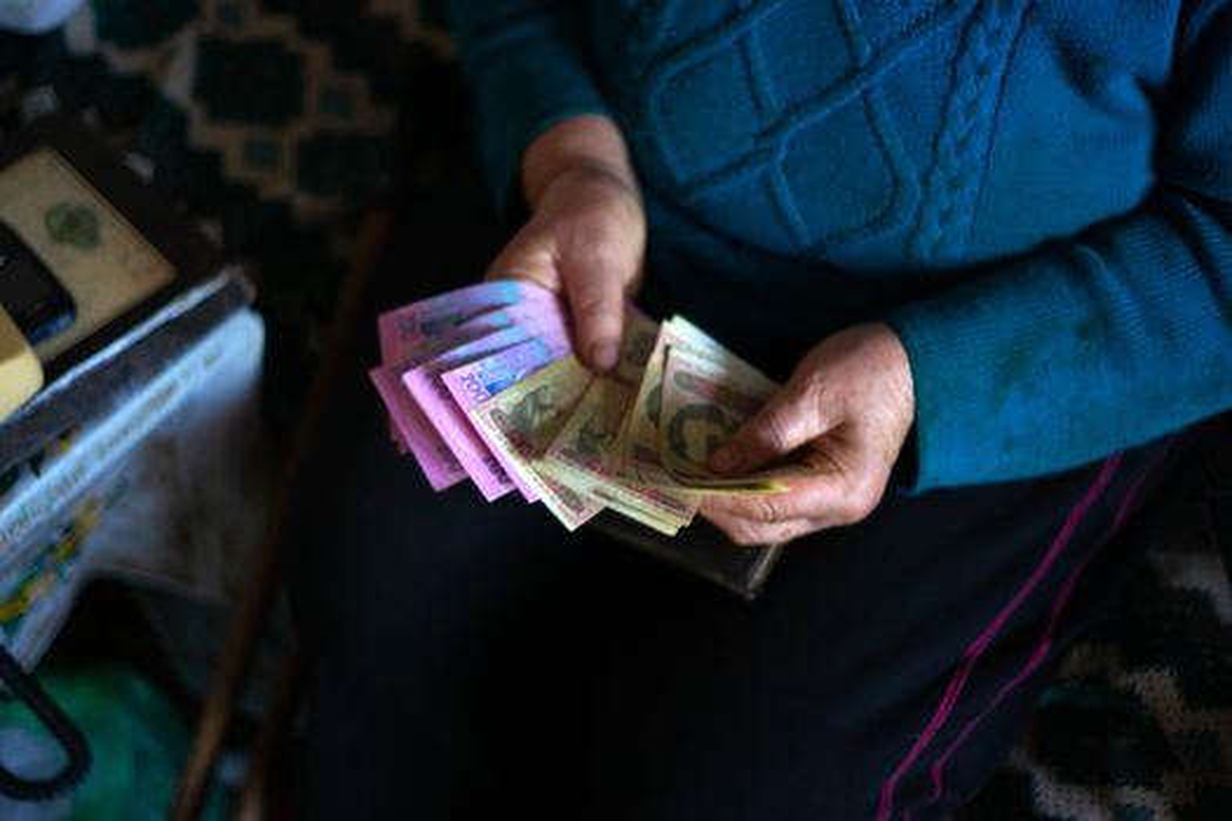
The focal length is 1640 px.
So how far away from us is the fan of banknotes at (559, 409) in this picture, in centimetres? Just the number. 64.1
